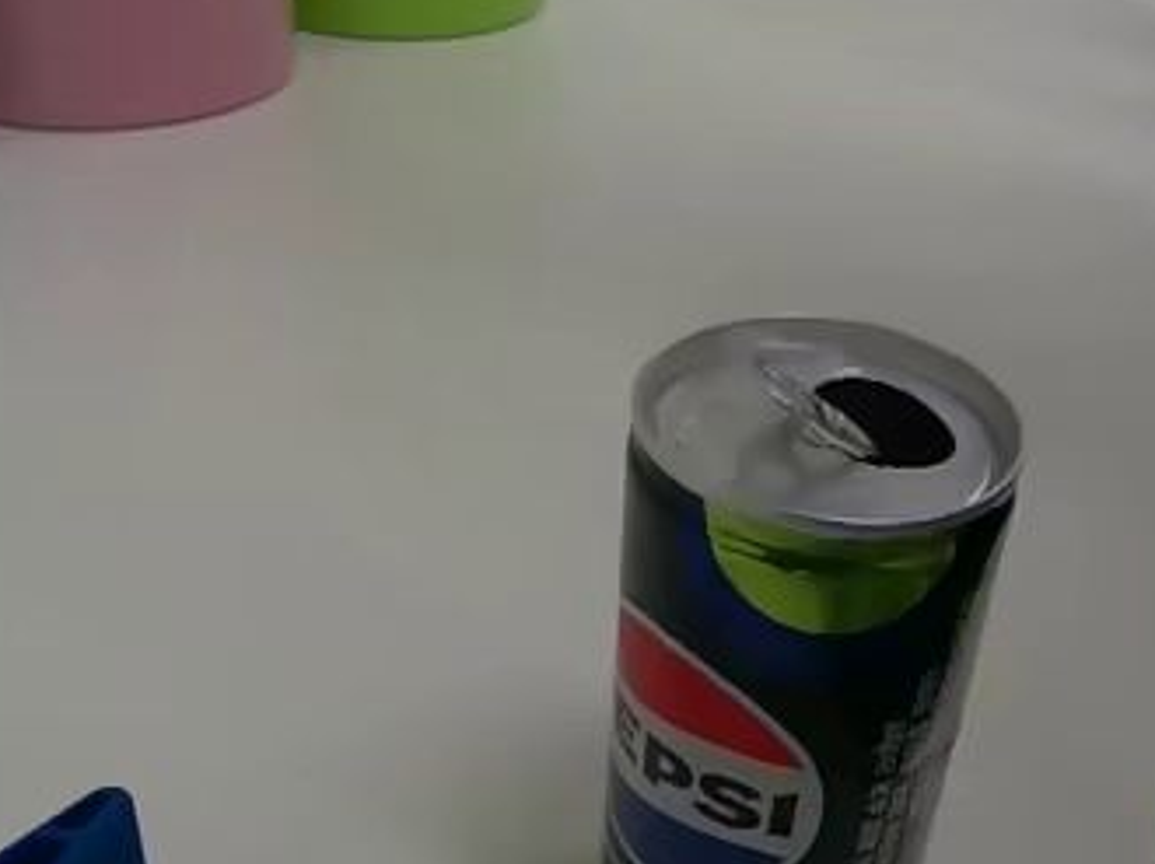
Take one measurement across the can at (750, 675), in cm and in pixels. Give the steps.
Actual size ≈ 4.9 cm
Opposite edges: (616, 661), (964, 698)
Size in pixels = sqrt((964 - 616)^2 + (698 - 661)^2) = 350 px
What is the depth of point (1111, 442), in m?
0.38
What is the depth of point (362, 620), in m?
0.29
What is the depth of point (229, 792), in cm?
25.3
